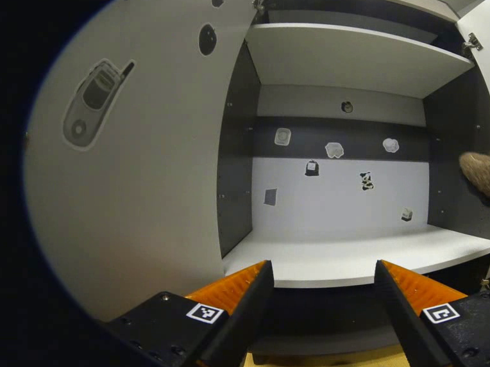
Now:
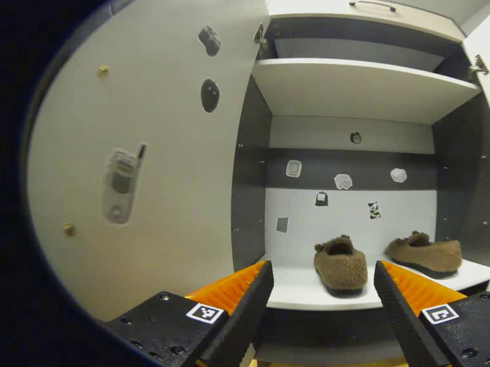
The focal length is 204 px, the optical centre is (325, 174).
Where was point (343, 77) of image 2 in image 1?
[338, 43]
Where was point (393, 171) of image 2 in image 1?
[385, 141]
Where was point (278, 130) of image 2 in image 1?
[266, 98]
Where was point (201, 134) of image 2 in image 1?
[194, 77]
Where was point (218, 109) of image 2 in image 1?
[213, 54]
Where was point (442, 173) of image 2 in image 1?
[434, 145]
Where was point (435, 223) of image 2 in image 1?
[428, 195]
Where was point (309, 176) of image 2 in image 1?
[298, 145]
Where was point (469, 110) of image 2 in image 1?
[461, 84]
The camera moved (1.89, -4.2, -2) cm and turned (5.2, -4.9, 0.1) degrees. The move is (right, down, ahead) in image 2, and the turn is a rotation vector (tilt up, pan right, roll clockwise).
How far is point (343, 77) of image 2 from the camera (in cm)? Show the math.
Same point in image 1: (338, 43)
Lens distortion: too large to triangulate
Depth: about 37.1 cm
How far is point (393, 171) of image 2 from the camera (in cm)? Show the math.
Same point in image 1: (385, 141)
Lens distortion: too large to triangulate
Depth: about 54.9 cm
